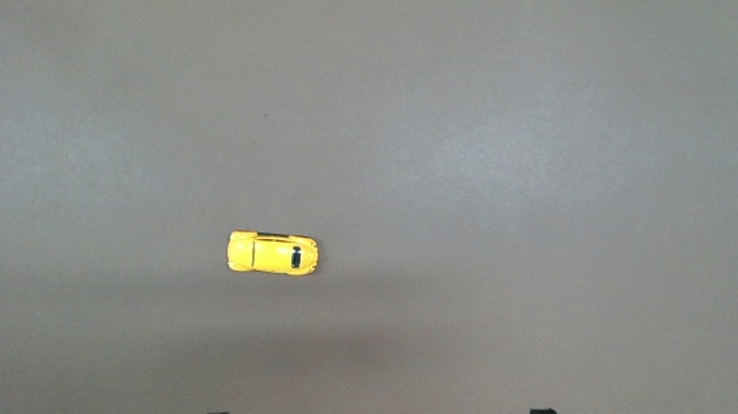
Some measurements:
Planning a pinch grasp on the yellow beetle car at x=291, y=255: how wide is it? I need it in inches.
1.7

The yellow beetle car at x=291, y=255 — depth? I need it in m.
0.578

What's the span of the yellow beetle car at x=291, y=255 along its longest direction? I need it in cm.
10.3

